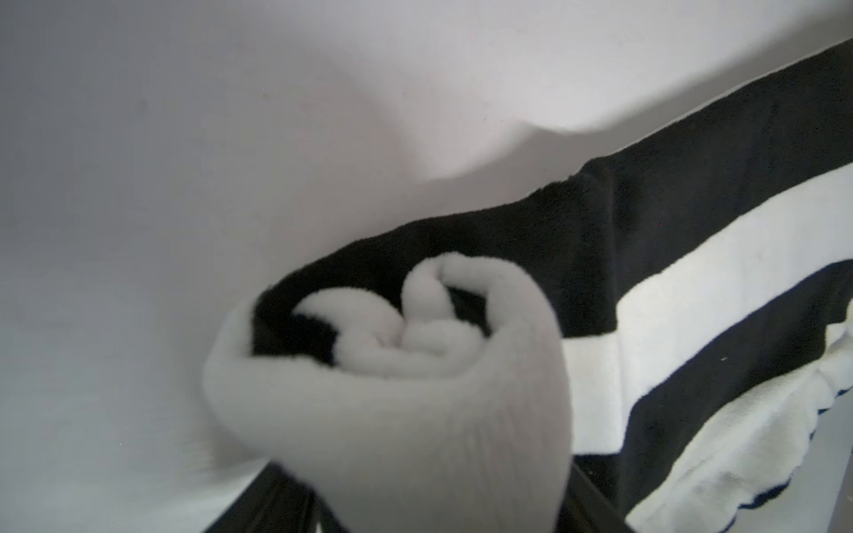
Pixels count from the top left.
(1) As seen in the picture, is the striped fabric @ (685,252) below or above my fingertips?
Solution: above
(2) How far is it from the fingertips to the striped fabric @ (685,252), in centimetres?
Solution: roughly 14.0 cm
